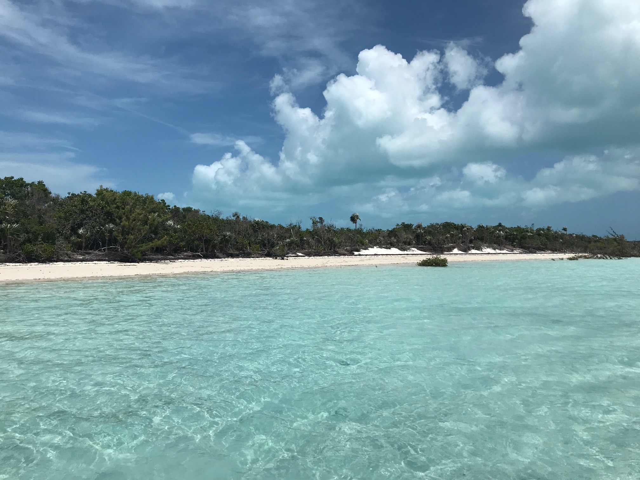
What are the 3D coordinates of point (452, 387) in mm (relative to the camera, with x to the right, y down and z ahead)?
(2332, 2596, 6645)

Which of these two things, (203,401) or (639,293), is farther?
(639,293)

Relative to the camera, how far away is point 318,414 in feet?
18.5

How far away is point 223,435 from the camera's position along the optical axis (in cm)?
506

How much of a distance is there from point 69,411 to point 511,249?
7193 cm

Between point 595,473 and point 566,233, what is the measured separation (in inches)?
3467

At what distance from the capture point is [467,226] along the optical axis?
6800 centimetres

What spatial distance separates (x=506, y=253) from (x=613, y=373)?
197ft

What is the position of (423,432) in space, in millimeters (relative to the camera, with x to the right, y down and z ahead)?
(1389, 2600, 5078)

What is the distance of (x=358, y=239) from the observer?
5506 centimetres

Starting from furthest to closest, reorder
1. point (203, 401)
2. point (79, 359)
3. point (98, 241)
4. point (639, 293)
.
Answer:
point (98, 241) → point (639, 293) → point (79, 359) → point (203, 401)

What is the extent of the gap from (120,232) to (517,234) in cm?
6688

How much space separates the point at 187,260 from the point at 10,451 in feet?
105

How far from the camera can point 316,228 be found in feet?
169

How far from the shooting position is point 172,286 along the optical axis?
66.4ft

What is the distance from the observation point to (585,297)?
1705 centimetres

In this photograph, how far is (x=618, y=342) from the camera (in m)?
9.41

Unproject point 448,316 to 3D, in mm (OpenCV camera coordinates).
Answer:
(4283, 2557, 12562)

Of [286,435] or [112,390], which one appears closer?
[286,435]

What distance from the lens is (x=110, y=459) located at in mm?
4438

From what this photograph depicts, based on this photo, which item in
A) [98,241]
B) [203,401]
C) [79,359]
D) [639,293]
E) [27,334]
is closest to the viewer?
[203,401]

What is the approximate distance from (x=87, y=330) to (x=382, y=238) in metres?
49.5

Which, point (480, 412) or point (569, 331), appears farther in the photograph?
point (569, 331)
